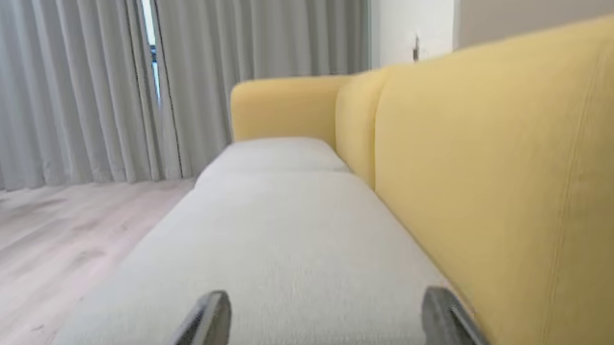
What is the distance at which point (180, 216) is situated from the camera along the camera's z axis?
3.401 ft

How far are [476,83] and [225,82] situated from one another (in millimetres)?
3032

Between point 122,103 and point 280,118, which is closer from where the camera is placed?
point 280,118

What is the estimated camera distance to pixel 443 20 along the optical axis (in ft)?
6.005

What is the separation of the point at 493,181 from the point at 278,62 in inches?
122.39

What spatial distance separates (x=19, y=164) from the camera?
358.5 cm

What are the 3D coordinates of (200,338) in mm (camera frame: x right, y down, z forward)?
(-21, 32, 90)

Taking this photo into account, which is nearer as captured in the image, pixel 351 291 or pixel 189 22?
pixel 351 291

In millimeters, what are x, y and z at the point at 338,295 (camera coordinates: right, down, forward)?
(41, 156, 588)

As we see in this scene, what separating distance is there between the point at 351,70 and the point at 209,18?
103.8 cm

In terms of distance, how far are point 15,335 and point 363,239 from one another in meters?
1.063

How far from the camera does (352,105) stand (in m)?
1.958

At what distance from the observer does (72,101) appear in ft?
11.696

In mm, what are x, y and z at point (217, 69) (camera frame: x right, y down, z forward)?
(-629, -706, 3576)

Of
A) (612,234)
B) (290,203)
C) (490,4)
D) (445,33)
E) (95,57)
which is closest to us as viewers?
(612,234)

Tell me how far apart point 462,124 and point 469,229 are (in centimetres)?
16.5

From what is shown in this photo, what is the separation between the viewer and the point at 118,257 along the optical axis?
1884 millimetres

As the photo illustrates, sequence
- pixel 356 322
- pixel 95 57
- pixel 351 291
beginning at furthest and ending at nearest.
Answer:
pixel 95 57 > pixel 351 291 > pixel 356 322

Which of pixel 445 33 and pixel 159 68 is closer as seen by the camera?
pixel 445 33

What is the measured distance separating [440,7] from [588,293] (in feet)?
5.138

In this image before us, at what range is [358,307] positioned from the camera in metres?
0.562

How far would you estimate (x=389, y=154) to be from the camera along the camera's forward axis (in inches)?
51.66

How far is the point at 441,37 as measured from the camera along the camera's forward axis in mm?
1857
